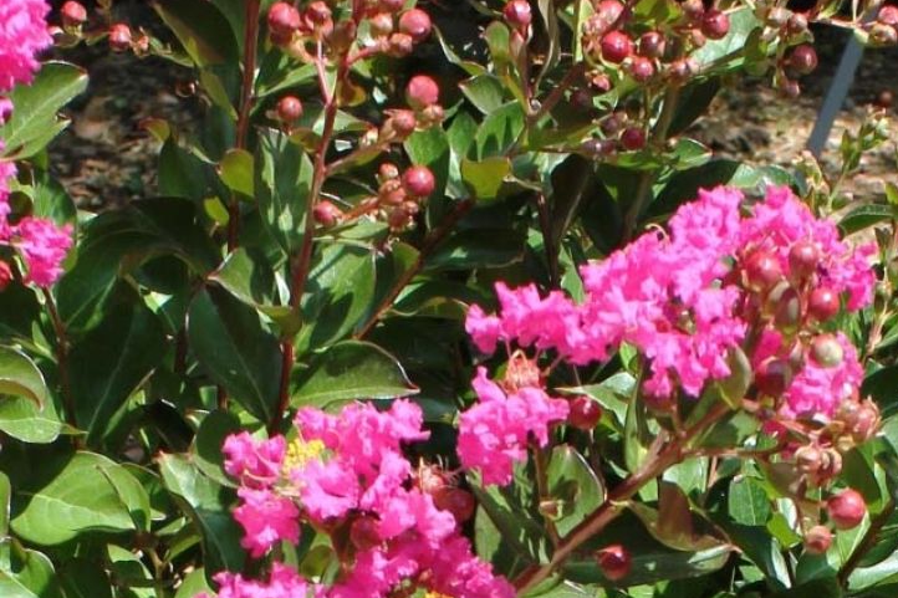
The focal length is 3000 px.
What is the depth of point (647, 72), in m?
1.167
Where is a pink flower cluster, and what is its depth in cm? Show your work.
Pixel: (680, 317)
Edge pixels: (463, 412), (871, 255)
Apparent span = √((871 − 463)² + (412 − 255)²) = 437 px
Physical span ≈ 15.5 cm
Depth = focal length × physical span ÷ apparent span = 3000 × 15.5 ÷ 437 = 106.4 cm
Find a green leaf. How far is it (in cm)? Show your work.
Pixel: (113, 362)
Edge pixels: (86, 433), (139, 302)
Apparent span = √((139 − 86)² + (433 − 302)²) = 141 px
Physical span ≈ 5.6 cm
Depth = focal length × physical span ÷ apparent span = 3000 × 5.6 ÷ 141 = 119.1 cm
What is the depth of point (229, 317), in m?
1.152
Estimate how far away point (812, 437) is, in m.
1.060
